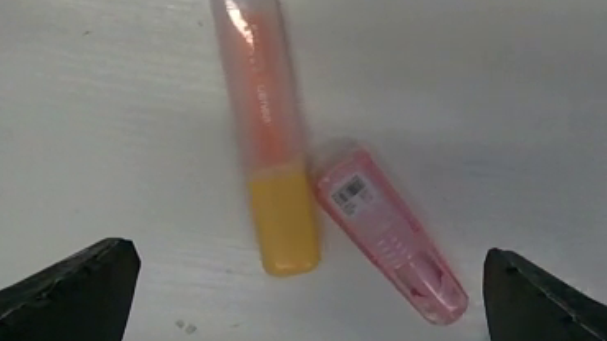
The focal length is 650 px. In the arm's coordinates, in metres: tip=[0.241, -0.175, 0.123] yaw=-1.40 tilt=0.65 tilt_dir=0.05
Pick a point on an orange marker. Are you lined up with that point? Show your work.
Orange marker: pixel (245, 9)
Where the gripper would land if lowered vertically: (292, 171)
Error right in the picture ~ -0.016 m
Error up in the picture ~ 0.060 m
Picture right, in the arm's axes = (cos(yaw), sin(yaw)) = (cos(-1.40), sin(-1.40)) = (0.170, -0.985)
Picture up, in the arm's axes = (-sin(yaw), cos(yaw)) = (0.985, 0.170)
Move = error right * picture right + error up * picture up = -0.016 * (0.170, -0.985) + 0.060 * (0.985, 0.170) = (0.056, 0.026) m
New position = tip + move = (0.241, -0.175) + (0.056, 0.026) = (0.297, -0.149) m
Distance to move = sqrt(0.056**2 + 0.026**2) = 0.062 m
Lined up (within 0.02 m)? 0.062 >= 0.02, so no
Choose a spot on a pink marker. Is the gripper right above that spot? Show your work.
Pink marker: pixel (358, 197)
Where the gripper would land if lowered vertically: (292, 171)
Error right in the picture ~ 0.026 m
Error up in the picture ~ -0.011 m
Picture right, in the arm's axes = (cos(yaw), sin(yaw)) = (cos(-1.40), sin(-1.40)) = (0.170, -0.985)
Picture up, in the arm's axes = (-sin(yaw), cos(yaw)) = (0.985, 0.170)
Move = error right * picture right + error up * picture up = 0.026 * (0.170, -0.985) + (-0.011) * (0.985, 0.170) = (-0.006, -0.027) m
New position = tip + move = (0.241, -0.175) + (-0.006, -0.027) = (0.235, -0.202) m
Distance to move = sqrt((-0.006)**2 + (-0.027)**2) = 0.028 m
Lined up (within 0.02 m)? 0.028 >= 0.02, so no
